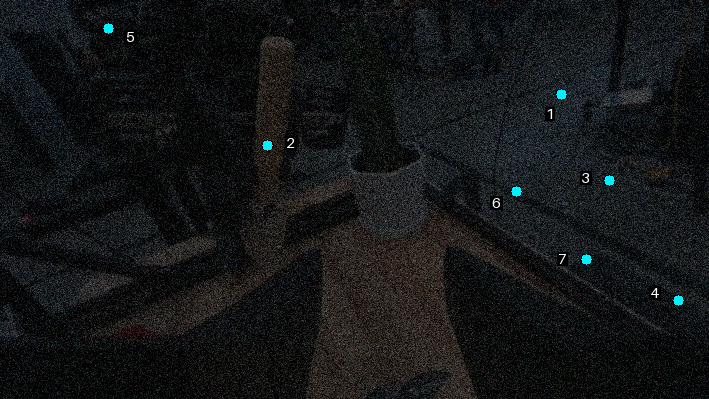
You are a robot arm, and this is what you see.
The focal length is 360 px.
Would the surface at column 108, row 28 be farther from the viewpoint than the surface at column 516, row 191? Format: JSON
{"value": false}
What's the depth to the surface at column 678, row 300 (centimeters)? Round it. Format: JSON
{"value_cm": 60}
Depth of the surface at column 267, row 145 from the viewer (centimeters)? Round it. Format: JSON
{"value_cm": 20}
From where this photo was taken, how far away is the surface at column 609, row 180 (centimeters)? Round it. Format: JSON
{"value_cm": 201}
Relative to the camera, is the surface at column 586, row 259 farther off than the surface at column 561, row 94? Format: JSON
{"value": false}
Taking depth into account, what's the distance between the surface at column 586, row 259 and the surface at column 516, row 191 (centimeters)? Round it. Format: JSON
{"value_cm": 154}
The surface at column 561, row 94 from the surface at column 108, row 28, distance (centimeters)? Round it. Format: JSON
{"value_cm": 369}
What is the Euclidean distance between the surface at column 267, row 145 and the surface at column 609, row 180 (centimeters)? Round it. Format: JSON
{"value_cm": 236}
